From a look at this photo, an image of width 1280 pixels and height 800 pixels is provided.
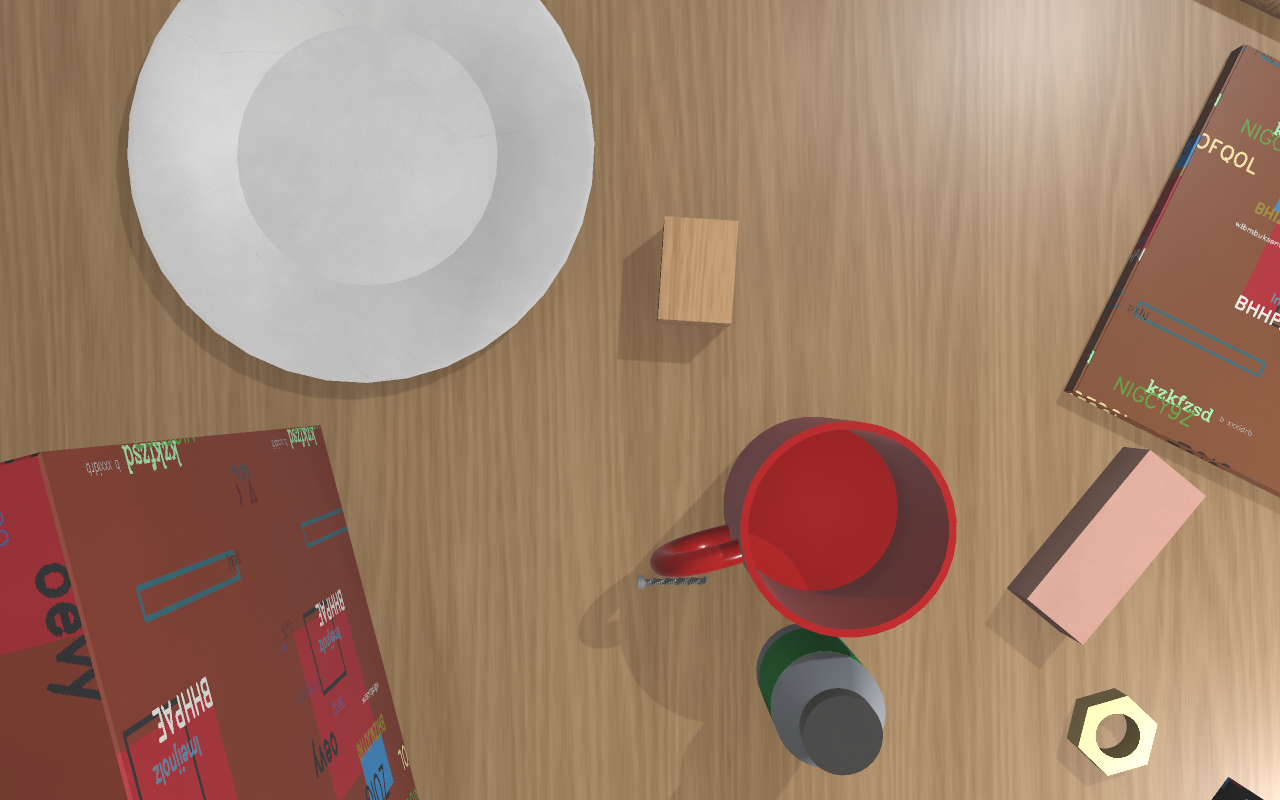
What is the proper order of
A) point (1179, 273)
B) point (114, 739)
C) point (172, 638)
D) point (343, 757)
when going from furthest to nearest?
1. point (1179, 273)
2. point (343, 757)
3. point (172, 638)
4. point (114, 739)

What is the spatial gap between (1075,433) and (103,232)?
0.459 m

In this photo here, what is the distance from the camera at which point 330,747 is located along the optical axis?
1.667 feet

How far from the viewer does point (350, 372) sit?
60.6 centimetres

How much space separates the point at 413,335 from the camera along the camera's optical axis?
0.611 m

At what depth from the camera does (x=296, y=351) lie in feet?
1.994

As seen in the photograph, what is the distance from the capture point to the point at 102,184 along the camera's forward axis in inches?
24.56

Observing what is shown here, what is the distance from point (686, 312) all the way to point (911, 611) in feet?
0.524

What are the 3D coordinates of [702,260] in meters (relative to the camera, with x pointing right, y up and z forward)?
(0.027, 0.060, 0.583)

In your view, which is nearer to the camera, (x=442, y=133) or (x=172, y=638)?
(x=172, y=638)

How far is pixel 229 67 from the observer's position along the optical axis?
61.4cm

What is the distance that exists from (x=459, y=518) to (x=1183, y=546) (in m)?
0.335

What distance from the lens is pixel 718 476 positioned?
0.624m

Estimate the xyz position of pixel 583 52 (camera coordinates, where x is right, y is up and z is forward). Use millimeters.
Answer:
(-26, 160, 624)

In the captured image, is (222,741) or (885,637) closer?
(222,741)

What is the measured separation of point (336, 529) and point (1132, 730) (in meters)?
0.373

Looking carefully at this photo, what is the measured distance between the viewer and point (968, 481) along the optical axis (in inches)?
24.59
